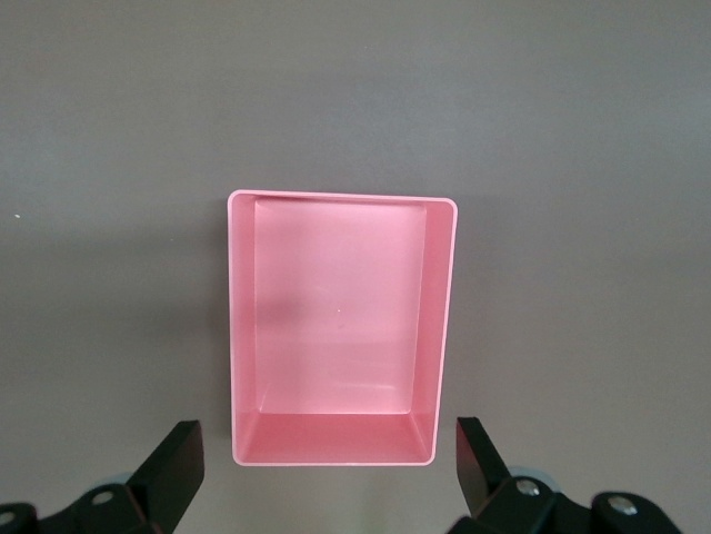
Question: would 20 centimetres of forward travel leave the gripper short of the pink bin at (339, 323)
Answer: Yes

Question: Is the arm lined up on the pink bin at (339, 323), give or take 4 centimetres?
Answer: No

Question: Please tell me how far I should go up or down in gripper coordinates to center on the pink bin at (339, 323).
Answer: Down: 6.1 centimetres

